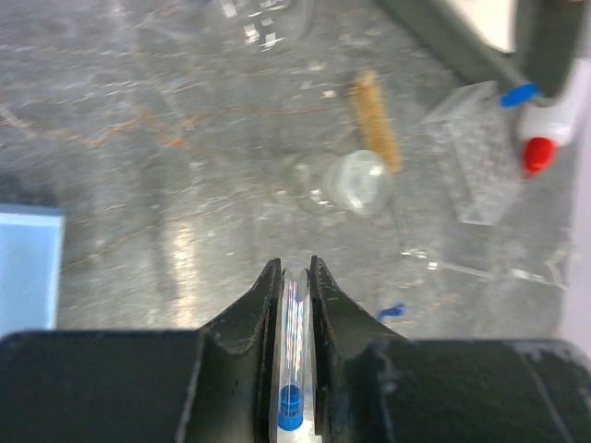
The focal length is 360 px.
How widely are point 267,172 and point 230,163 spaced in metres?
0.03

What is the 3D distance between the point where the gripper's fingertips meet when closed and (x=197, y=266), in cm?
12.9

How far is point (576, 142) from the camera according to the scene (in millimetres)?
563

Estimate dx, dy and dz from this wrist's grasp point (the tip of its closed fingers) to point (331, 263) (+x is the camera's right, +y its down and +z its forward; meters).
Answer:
(0.029, 0.017, 0.171)

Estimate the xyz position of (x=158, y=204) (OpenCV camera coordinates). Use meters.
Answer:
(-0.094, -0.012, 0.238)

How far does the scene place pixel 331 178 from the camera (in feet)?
0.71

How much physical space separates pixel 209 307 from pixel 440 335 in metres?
0.28

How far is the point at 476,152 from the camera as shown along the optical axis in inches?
14.83

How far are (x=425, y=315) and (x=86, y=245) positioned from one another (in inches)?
13.11

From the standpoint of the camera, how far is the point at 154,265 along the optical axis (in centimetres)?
24.0

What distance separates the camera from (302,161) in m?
0.29

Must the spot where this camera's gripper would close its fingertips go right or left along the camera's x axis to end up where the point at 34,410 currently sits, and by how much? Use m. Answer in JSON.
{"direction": "left", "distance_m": 0.021}

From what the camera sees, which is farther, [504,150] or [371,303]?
[504,150]

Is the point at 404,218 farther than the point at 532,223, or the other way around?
the point at 532,223

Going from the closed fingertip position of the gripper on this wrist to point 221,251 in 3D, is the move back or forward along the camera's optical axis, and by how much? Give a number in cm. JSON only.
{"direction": "forward", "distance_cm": 11.5}

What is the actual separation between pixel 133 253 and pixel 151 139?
0.07 m

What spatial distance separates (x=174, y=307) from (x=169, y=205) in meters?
0.07

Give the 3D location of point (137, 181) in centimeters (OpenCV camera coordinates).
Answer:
(-10.4, -2.6, 23.0)

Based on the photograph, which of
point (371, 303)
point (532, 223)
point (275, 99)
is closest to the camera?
point (275, 99)

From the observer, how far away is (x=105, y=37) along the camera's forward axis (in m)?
0.21

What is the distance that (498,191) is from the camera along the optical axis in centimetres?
39.7

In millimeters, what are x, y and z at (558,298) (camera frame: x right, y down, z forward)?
(413, 122, 575)

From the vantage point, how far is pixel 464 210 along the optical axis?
1.359 ft

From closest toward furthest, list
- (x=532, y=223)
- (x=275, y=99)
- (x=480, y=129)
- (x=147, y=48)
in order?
(x=147, y=48) → (x=275, y=99) → (x=480, y=129) → (x=532, y=223)

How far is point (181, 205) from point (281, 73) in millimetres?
126

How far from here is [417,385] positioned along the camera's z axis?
0.03 meters

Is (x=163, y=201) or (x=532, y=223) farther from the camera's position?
(x=532, y=223)
